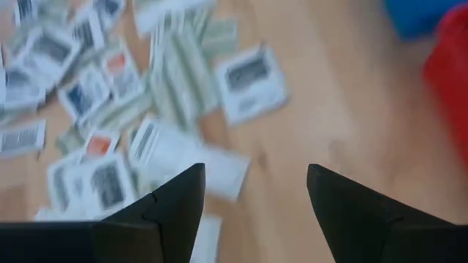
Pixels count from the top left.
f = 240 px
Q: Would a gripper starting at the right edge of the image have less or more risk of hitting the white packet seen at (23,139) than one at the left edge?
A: less
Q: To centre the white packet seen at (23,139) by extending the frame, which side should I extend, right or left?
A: left
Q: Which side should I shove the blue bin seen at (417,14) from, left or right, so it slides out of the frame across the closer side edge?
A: left
